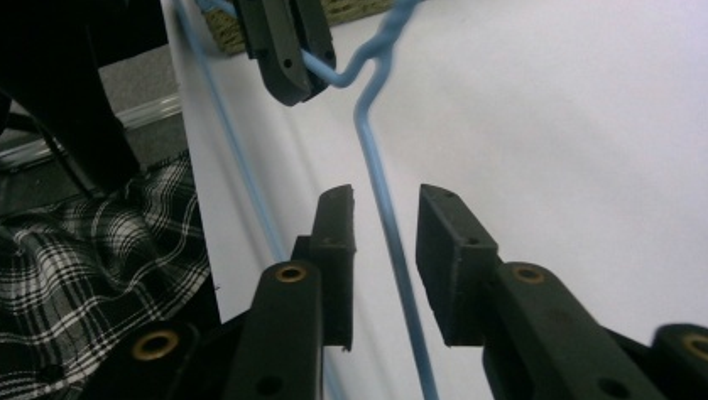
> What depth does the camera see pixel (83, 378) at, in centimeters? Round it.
22 centimeters
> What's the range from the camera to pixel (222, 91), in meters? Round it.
0.32 meters
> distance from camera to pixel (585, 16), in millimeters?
331 millimeters
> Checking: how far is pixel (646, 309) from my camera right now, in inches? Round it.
8 inches
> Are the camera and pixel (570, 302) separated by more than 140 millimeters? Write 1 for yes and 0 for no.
0
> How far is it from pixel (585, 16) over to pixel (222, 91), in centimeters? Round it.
33 centimeters
